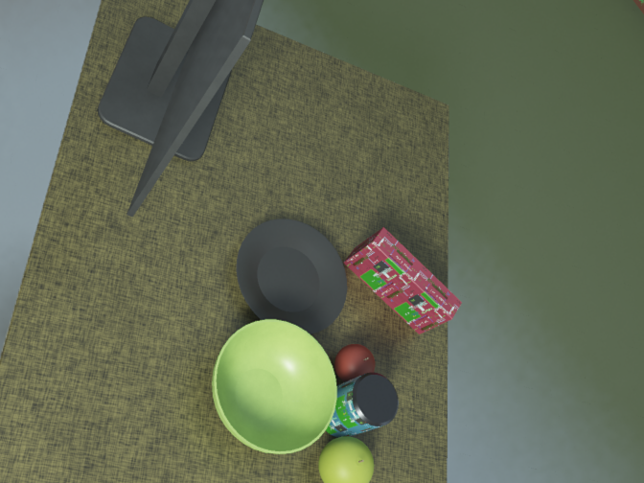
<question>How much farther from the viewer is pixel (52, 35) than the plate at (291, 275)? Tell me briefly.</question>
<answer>It's 83.0 centimeters deeper.</answer>
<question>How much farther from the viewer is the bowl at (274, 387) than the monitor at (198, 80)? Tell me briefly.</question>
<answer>It's 29.3 centimeters deeper.</answer>
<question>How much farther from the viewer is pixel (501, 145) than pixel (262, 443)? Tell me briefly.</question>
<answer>It's 166.6 centimeters deeper.</answer>
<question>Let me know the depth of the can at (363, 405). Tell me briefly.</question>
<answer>Approximately 101.1 centimeters.</answer>
